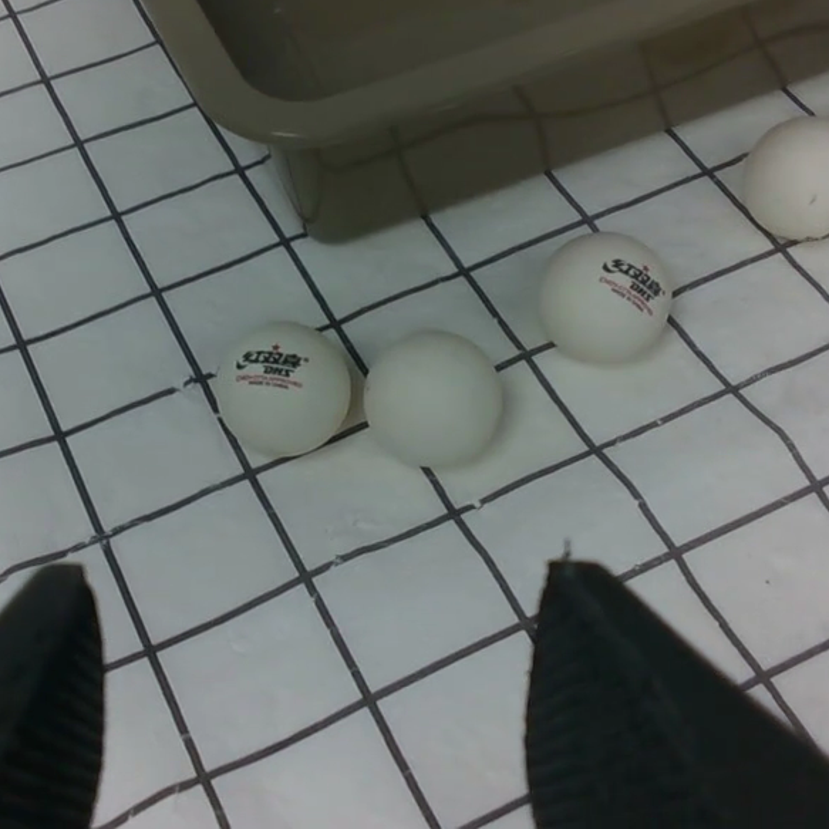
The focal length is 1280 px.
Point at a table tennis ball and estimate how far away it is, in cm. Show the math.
Position in the image: (607, 290)
Opposite edges: (539, 298), (671, 298)
Span in the image = 671 - 539 = 132 px
True span: about 3.8 cm
Distance from the camera = focal length * true span / span in the image = 1280 * 3.8 / 132 = 36.8 cm
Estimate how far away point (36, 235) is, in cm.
44.5
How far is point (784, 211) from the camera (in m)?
0.41
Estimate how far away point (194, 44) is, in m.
0.37
